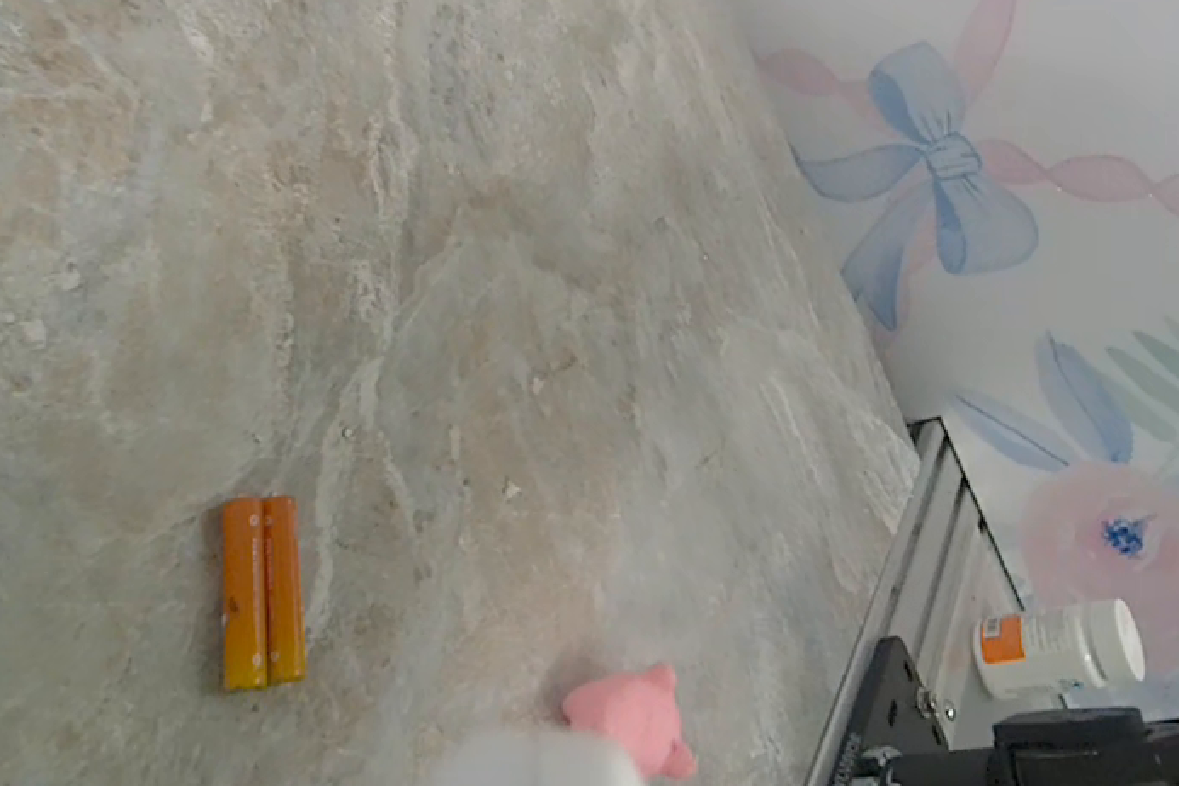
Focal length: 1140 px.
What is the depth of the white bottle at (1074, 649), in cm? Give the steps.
True span ≈ 8.6 cm
Edges: (976, 663), (1139, 640)
Span in the image = √((1139 − 976)² + (663 − 640)²) = 165 px
Depth = focal length × true span ÷ span in the image = 1140 × 8.6 ÷ 165 = 59.4 cm
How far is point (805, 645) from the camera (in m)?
0.516
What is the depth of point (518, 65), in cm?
47.0
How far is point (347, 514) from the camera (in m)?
0.325
